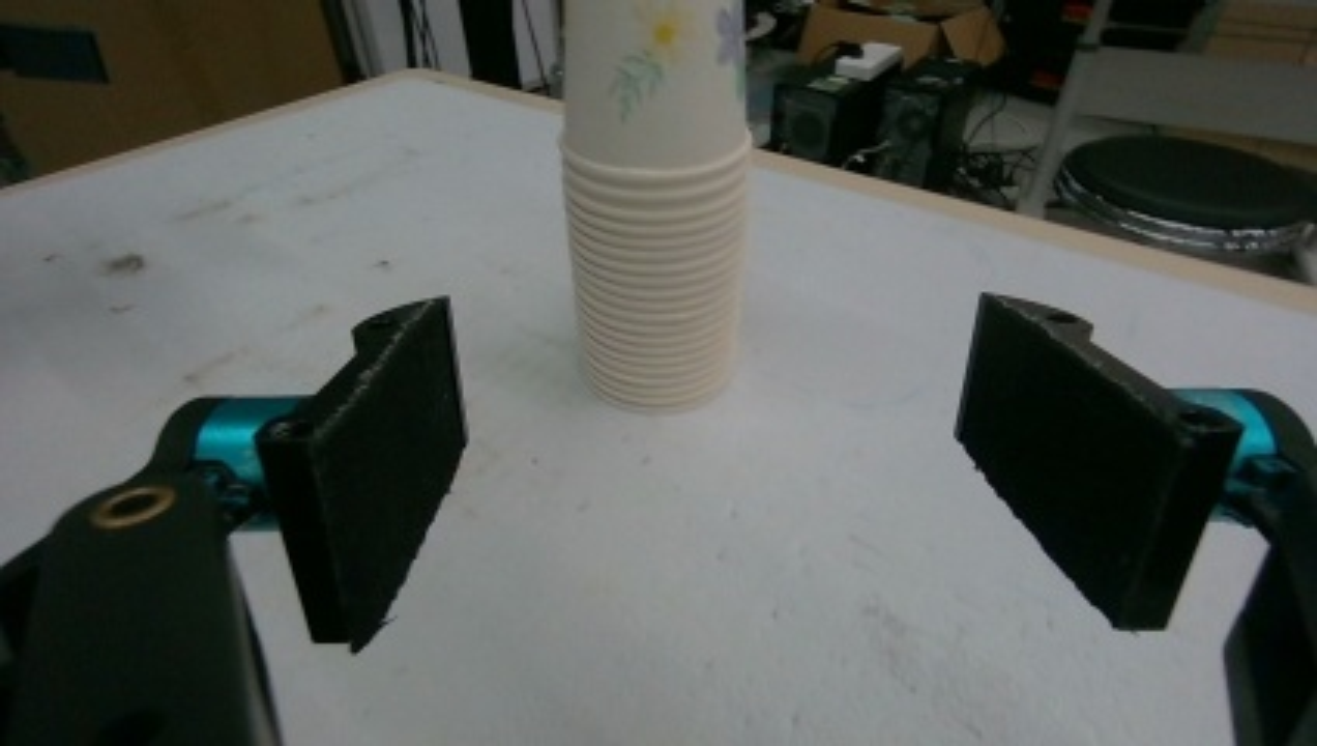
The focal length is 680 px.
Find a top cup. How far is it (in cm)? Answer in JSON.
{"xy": [656, 51], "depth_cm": 20.5}
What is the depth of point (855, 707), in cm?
19.5
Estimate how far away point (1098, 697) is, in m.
0.196
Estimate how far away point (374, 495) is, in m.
0.081
